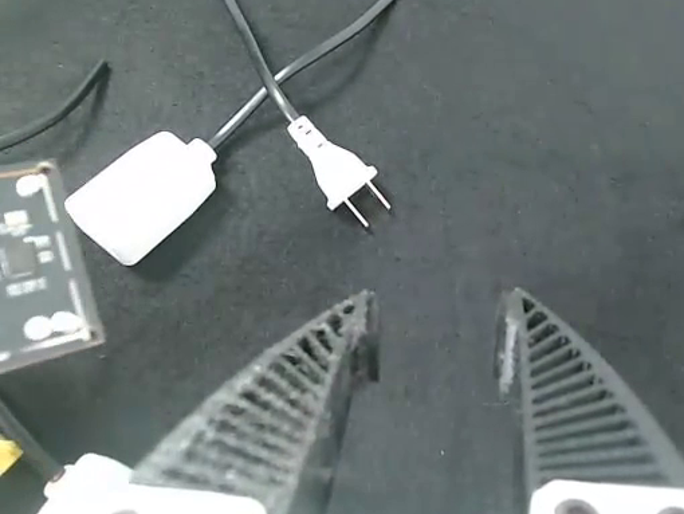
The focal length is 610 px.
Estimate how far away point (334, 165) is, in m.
0.253
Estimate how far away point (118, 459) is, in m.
0.211
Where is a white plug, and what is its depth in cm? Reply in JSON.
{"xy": [141, 197], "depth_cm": 22.7}
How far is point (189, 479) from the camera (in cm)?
8.3
